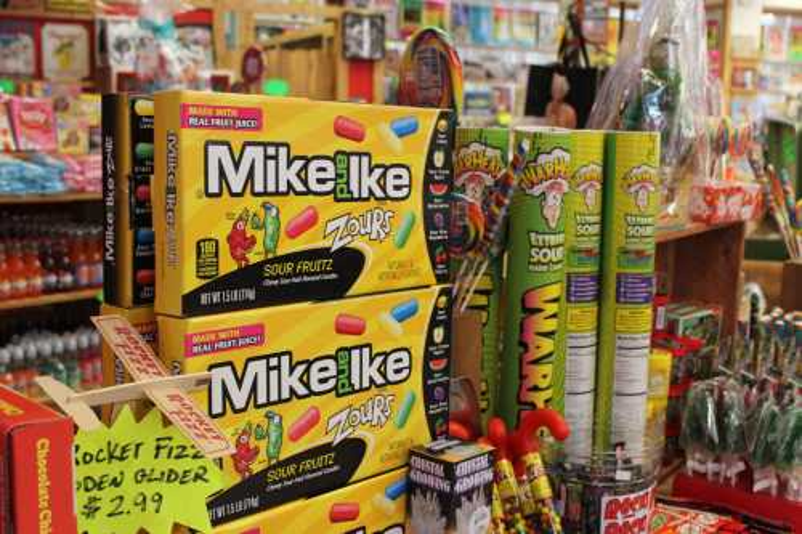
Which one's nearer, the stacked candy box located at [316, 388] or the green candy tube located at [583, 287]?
The stacked candy box.
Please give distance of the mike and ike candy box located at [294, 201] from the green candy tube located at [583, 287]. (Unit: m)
Roughly 0.42 m.
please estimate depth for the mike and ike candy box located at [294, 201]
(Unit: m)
Roughly 1.18 m.
